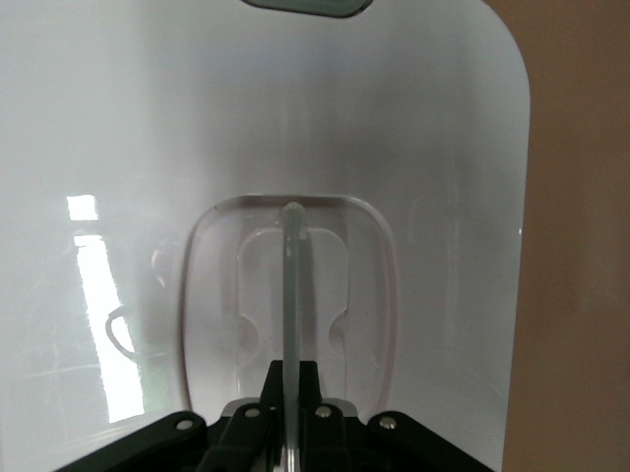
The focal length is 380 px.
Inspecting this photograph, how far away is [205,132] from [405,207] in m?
0.110

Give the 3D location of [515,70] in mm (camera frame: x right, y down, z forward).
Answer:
(108, -93, 207)

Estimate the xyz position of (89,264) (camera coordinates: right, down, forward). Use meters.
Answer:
(-0.106, 0.011, 0.175)

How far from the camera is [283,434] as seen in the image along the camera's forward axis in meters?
0.132

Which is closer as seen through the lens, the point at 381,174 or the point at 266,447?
the point at 266,447

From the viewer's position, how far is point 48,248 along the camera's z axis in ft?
0.555

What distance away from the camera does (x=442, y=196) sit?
0.692 feet

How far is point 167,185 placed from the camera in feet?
0.590

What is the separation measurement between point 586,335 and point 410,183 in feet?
1.031

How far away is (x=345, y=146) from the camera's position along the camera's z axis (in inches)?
7.76

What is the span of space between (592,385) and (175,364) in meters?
0.423

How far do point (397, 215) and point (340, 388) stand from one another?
0.100m

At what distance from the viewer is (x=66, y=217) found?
0.169 m

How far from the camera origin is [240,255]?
7.47 inches

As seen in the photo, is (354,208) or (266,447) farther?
(354,208)

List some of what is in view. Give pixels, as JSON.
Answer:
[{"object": "clear handle", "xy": [292, 285]}]

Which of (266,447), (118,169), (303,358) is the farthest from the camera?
(303,358)

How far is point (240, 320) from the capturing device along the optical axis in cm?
19.2
